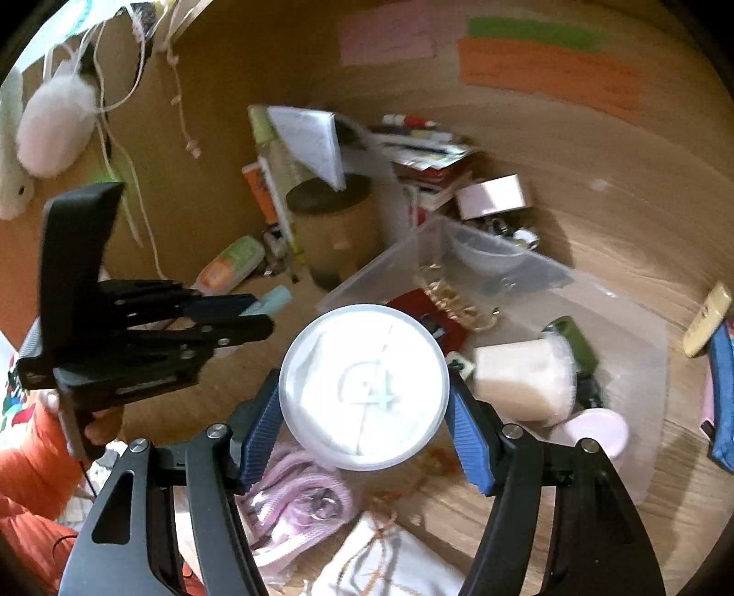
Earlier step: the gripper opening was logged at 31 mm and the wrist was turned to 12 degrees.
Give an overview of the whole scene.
A cluttered wooden desk holds a clear plastic bin of small items, with stationery and a brown canister behind it. A black gripper with blue pads is in the foreground, and a person in an orange sleeve holds another black device at the left. Strips of colored paper are stuck to the wooden panel at the back.
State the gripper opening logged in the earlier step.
31 mm
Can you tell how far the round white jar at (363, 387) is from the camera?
around 4 in
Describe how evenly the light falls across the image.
The lighting is uneven, with bright areas near the middle and darker areas toward the upper left.
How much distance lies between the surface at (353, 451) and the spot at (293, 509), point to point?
around 4 in
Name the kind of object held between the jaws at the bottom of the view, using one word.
Jar
